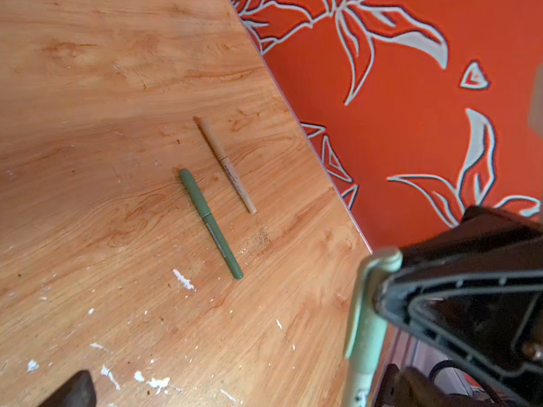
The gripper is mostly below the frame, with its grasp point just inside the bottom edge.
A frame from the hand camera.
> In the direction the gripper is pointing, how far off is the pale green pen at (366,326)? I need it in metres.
Roughly 0.041 m ahead of the tips.
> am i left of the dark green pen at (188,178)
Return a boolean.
False
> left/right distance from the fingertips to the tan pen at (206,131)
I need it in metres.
For the tan pen at (206,131): 0.043 m to the left.
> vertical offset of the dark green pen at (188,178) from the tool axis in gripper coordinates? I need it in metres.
The gripper's vertical error to the dark green pen at (188,178), expressed in its own frame, is 0.041 m down.
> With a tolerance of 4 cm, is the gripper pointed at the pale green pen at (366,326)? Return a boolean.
False
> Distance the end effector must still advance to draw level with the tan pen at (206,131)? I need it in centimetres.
34.9 cm.
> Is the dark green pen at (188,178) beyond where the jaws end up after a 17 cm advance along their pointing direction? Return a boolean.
True
